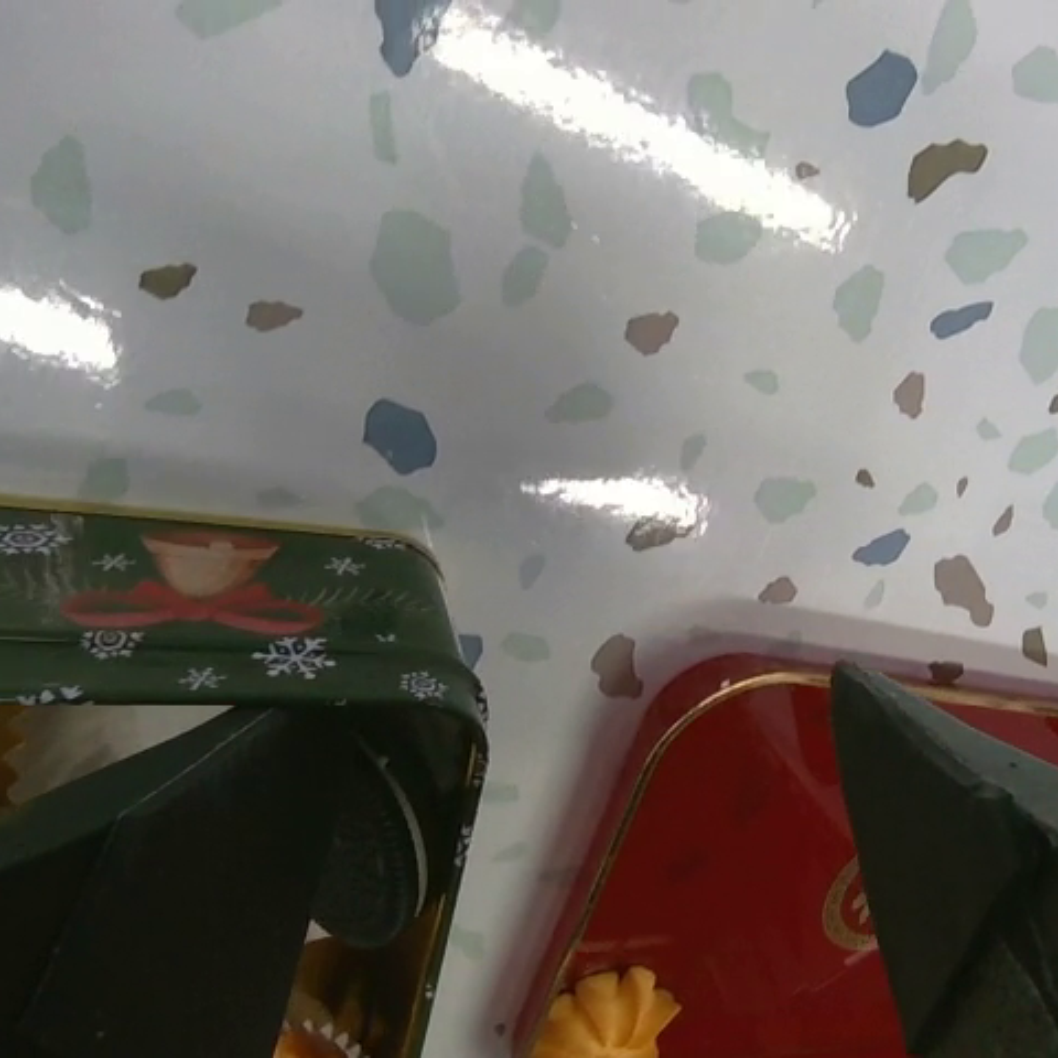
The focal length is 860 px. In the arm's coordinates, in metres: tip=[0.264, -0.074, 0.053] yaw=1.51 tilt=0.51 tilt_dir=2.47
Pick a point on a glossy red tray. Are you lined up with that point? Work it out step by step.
Glossy red tray: pixel (719, 882)
Where the gripper would land: (534, 569)
Error right in the picture ≈ 0.050 m
Error up in the picture ≈ -0.108 m
Picture right, in the arm's axes = (cos(yaw), sin(yaw)) = (cos(1.51), sin(1.51)) = (0.061, 0.998)
Picture up, in the arm's axes = (-sin(yaw), cos(yaw)) = (-0.998, 0.061)
Move = error right × picture right + error up × picture up = 0.050 × (0.061, 0.998) + (-0.108) × (-0.998, 0.061) = (0.111, 0.043) m
New position = tip + move = (0.264, -0.074) + (0.111, 0.043) = (0.375, -0.031) m
Length of the move = √(0.111² + 0.043²) = 0.119 m
Lined up (within 0.02 m)? 0.119 ≥ 0.02, so no
